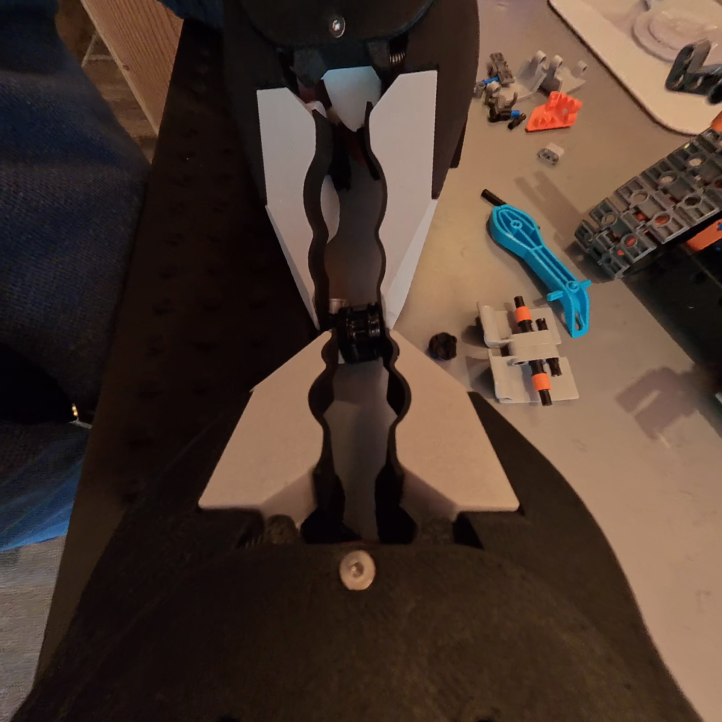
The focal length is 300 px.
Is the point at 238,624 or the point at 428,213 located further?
the point at 428,213

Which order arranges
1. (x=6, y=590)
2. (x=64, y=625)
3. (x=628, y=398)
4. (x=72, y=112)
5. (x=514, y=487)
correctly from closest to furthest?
1. (x=514, y=487)
2. (x=64, y=625)
3. (x=72, y=112)
4. (x=628, y=398)
5. (x=6, y=590)

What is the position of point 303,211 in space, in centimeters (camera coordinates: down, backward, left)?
(-6.6, -13.3, 2.5)

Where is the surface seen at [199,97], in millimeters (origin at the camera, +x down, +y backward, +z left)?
(-183, -211, 112)

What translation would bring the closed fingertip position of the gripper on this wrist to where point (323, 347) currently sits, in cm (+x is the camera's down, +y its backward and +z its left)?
(1.0, 3.7, 1.5)

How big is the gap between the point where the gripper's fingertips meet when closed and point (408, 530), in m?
0.096

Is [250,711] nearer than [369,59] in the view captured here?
Yes

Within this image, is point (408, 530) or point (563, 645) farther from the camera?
point (408, 530)

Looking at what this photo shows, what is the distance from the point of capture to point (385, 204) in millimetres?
130

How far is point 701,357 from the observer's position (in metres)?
0.176

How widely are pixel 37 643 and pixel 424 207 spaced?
1599 millimetres

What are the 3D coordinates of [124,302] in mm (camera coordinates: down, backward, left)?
(-30, -155, 121)

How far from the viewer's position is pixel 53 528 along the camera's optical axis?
20.9 cm

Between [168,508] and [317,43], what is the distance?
15.2 centimetres

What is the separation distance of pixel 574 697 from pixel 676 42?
0.478 m

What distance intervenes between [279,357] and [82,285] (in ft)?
0.318

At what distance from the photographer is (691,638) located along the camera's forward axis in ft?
0.426

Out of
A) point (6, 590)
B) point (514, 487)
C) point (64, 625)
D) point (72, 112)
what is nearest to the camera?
point (514, 487)

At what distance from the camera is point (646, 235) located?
6.40 inches

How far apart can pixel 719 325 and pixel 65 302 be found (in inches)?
12.57

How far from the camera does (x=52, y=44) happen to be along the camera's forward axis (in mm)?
140

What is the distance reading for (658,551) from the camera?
14.1cm

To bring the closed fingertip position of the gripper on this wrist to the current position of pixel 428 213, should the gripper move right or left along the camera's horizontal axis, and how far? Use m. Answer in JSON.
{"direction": "right", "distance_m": 0.028}

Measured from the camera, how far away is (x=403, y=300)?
0.488 ft

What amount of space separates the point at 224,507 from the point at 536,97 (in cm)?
36.2

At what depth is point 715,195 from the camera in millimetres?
146

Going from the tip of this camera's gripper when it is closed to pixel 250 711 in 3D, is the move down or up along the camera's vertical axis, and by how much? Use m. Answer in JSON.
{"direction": "down", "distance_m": 0.057}
